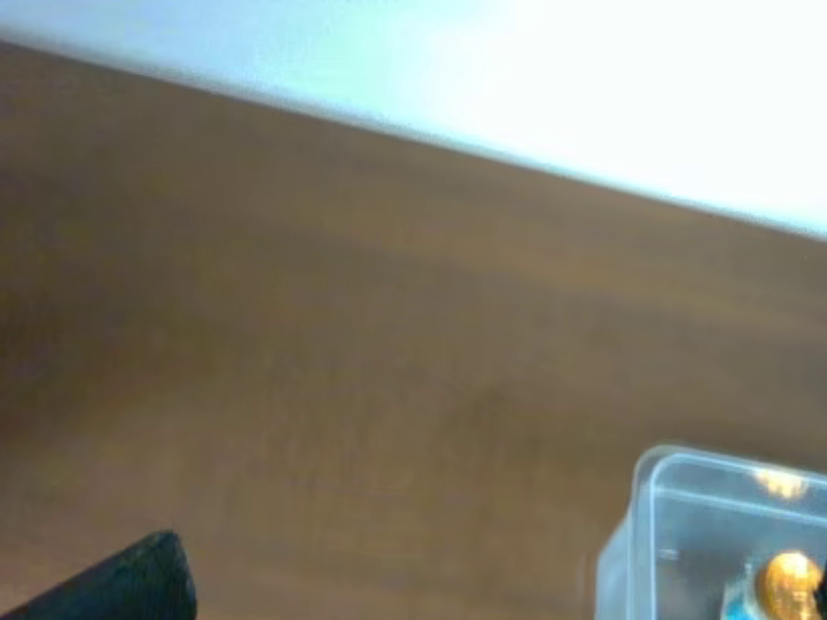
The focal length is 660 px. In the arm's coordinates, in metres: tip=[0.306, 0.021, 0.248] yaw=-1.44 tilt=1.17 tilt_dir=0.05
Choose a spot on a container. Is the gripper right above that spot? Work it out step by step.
Container: pixel (723, 510)
Going straight down, the gripper lands: below the picture
Offset right in the picture ≈ 0.151 m
Offset up in the picture ≈ 0.114 m
Picture right, in the arm's axes = (cos(yaw), sin(yaw)) = (cos(-1.44), sin(-1.44)) = (0.130, -0.991)
Picture up, in the arm's axes = (-sin(yaw), cos(yaw)) = (0.991, 0.130)
Move = offset right × picture right + offset up × picture up = 0.151 × (0.130, -0.991) + 0.114 × (0.991, 0.130) = (0.133, -0.135) m
Target = tip + move = (0.306, 0.021) + (0.133, -0.135) = (0.439, -0.114) m
Length of the move = √(0.133² + (-0.135)²) = 0.190 m
Lined up (within 0.02 m)? 0.190 ≥ 0.02, so no
